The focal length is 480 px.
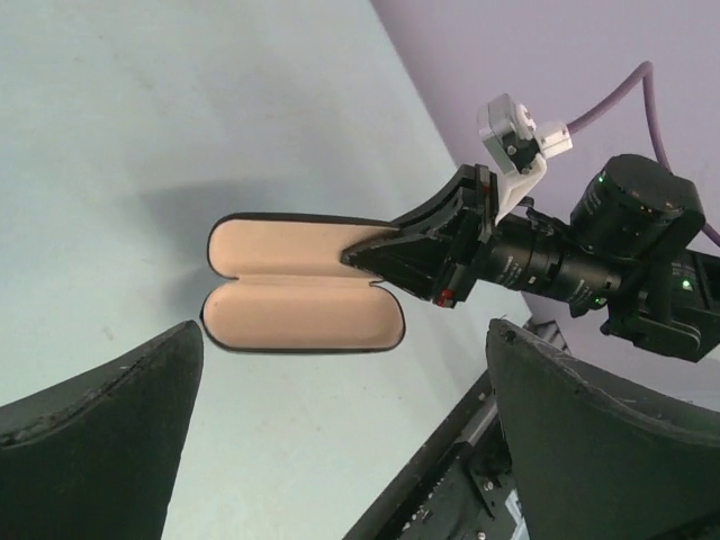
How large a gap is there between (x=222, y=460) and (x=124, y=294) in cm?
14.4

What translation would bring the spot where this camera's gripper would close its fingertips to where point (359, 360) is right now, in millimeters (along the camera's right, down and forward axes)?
(4, 75, 348)

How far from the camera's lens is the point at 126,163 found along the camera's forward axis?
1.283 ft

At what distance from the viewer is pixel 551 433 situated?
10.2 cm

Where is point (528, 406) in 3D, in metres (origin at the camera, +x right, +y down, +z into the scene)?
(0.040, 0.032, 0.115)

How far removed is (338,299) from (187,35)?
32.4 cm

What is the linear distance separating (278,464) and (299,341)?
0.351 feet

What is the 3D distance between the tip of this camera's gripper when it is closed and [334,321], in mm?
237

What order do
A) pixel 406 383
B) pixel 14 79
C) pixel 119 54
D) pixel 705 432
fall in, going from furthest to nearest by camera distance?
pixel 406 383 → pixel 119 54 → pixel 14 79 → pixel 705 432

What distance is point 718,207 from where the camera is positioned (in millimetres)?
675

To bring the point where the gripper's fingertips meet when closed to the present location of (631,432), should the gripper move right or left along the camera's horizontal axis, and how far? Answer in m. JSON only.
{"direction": "right", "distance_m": 0.046}

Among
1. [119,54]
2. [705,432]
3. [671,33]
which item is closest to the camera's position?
[705,432]

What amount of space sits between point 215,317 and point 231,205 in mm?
136

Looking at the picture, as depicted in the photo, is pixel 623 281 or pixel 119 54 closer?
pixel 623 281

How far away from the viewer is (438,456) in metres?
0.534

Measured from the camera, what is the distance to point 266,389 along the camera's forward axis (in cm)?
40.7

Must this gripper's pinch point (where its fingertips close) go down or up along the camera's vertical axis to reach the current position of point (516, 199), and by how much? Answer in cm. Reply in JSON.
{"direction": "up", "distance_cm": 6.6}

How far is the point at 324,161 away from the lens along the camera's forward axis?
57.4 centimetres

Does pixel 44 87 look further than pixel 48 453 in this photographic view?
Yes

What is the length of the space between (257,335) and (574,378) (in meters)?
0.295

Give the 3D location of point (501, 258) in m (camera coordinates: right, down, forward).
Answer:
(0.103, -0.009, 0.357)

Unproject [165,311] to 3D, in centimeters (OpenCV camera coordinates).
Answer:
(-15.1, 3.2, 37.0)

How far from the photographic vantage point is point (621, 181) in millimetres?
311

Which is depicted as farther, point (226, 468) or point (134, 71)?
point (134, 71)

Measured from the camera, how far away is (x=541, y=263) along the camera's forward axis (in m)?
0.356

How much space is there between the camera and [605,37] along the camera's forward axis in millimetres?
691

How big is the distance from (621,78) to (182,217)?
2.101 ft
